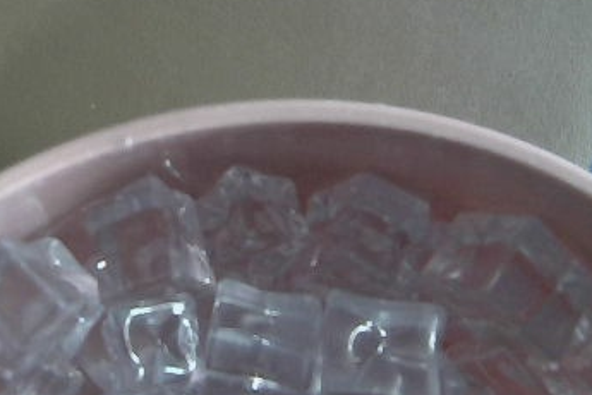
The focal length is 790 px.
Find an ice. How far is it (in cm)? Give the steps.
Position in the image: (263, 334)
Opposite edges: (208, 339), (315, 354)
Span in the image = √((315 − 208)² + (354 − 339)²) = 108 px
Actual span ≈ 2.3 cm
Depth = focal length × actual span ÷ span in the image = 790 × 2.3 ÷ 108 = 16.8 cm
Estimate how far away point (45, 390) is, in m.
0.176
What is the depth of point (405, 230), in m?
0.175
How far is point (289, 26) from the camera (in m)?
0.224
